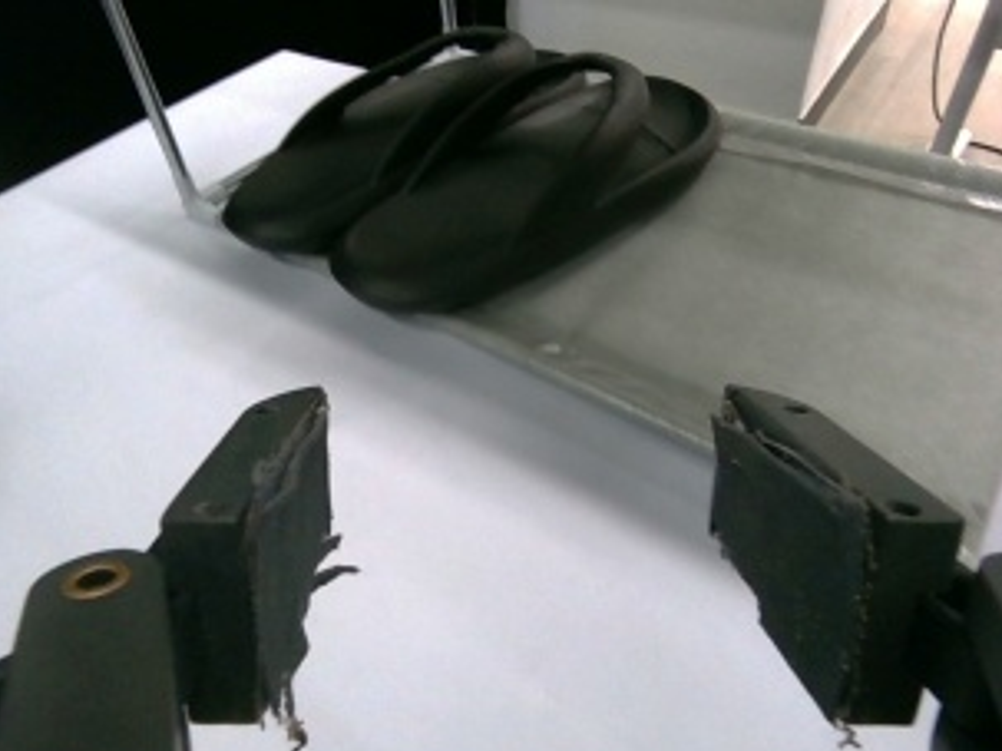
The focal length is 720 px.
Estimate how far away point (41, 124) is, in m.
1.048
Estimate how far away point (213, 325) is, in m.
0.384
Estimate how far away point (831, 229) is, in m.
0.377
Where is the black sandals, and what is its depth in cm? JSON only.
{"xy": [474, 157], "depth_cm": 41.2}
